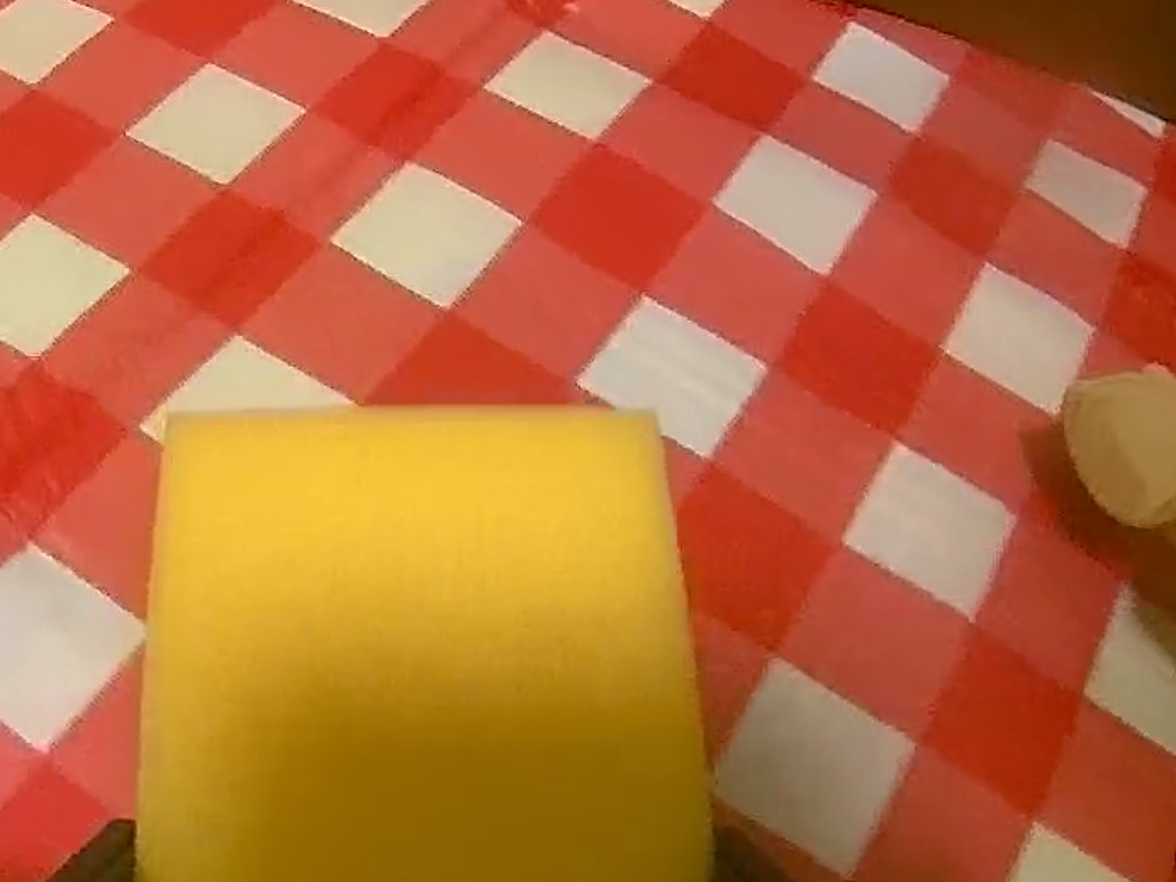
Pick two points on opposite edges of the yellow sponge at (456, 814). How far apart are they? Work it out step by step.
True size: about 6.4 cm
Edge pixels: (139, 816), (709, 813)
Apparent size = sqrt((709 - 139)^2 + (816 - 813)^2) = 570 px
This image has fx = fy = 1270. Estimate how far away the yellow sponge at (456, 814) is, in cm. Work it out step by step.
Depth = focal length * true size / apparent size = 1270 * 6.4 / 570 = 14.3 cm
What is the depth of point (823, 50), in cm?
27.1
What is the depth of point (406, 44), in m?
0.263
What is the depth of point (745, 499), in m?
0.213
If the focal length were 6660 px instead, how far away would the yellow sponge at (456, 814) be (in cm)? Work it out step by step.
Depth = focal length * true size / apparent size = 6660 * 6.4 / 570 = 74.8 cm
